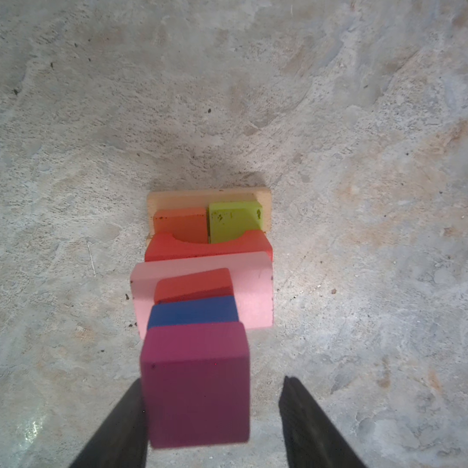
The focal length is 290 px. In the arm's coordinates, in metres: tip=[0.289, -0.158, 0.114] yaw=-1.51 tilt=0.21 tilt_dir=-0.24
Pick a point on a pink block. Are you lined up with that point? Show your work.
Pink block: pixel (193, 357)
Where the gripper would land: (217, 393)
Gap right in the image ≈ -0.008 m
Gap up in the image ≈ 0.023 m
Image right, in the arm's axes = (cos(yaw), sin(yaw)) = (cos(-1.51), sin(-1.51)) = (0.061, -0.998)
Image up, in the arm's axes = (-sin(yaw), cos(yaw)) = (0.998, 0.061)
Move = gap right * image right + gap up * image up = -0.008 * (0.061, -0.998) + 0.023 * (0.998, 0.061) = (0.022, 0.009) m
Goal = tip + move = (0.289, -0.158) + (0.022, 0.009) = (0.311, -0.149) m
Length of the move = sqrt(0.022^2 + 0.009^2) = 0.024 m
Lined up (within 0.02 m)? 0.024 >= 0.02, so no
